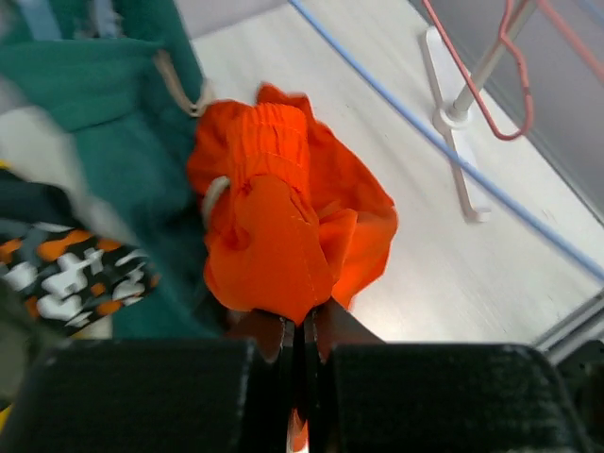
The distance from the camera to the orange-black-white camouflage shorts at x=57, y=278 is 41.3 centimeters.
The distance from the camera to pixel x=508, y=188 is 59.3 centimeters.
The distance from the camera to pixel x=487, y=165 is 60.5 centimeters.
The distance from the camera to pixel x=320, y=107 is 61.8 centimeters.
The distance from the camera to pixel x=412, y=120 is 61.9 centimeters.
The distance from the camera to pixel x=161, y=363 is 3.2 centimeters.
